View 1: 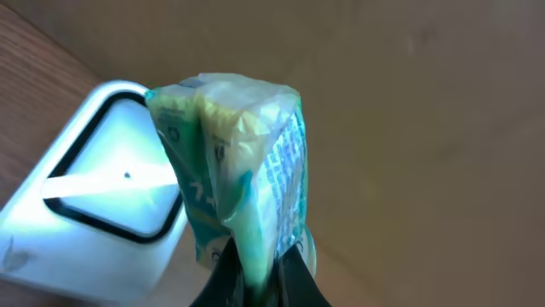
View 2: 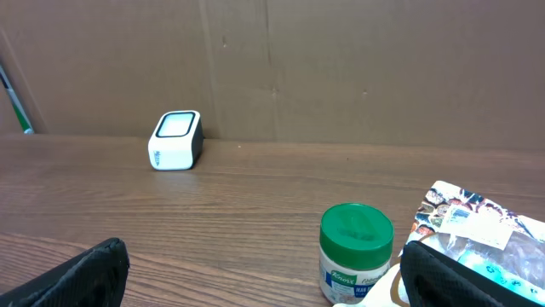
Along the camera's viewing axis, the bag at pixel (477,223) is two hundred forty-three millimetres out.
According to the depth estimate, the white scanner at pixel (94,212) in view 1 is one hundred fifty-five millimetres from the camera.
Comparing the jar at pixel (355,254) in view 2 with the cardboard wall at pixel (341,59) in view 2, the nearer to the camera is the jar.
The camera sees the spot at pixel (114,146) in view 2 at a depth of seven hundred seven millimetres.
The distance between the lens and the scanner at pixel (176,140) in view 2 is five hundred forty-four millimetres.
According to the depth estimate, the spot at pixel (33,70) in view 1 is two hundred thirty-six millimetres from the camera.
